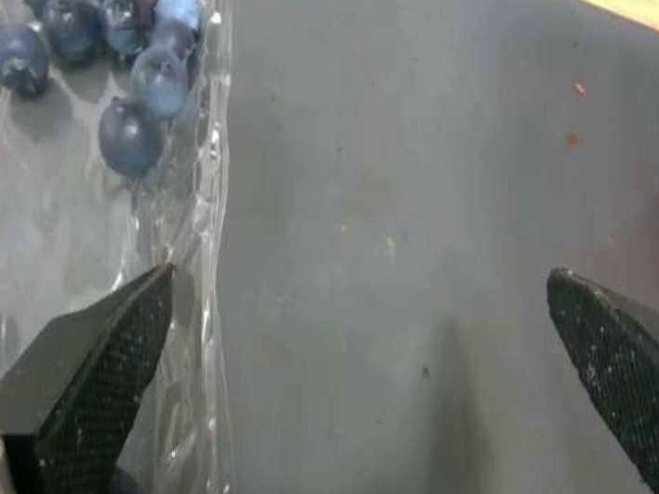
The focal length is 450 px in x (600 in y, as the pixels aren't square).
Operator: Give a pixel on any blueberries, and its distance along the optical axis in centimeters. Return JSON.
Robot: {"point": [111, 35], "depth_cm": 17}
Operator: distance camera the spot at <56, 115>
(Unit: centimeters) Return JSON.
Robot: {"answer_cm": 17}
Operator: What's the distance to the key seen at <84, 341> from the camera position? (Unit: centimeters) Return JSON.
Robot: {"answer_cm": null}
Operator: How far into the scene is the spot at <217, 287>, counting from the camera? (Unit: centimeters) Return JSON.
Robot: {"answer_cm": 15}
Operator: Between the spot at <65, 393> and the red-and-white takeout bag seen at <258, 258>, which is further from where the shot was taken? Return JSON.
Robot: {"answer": null}
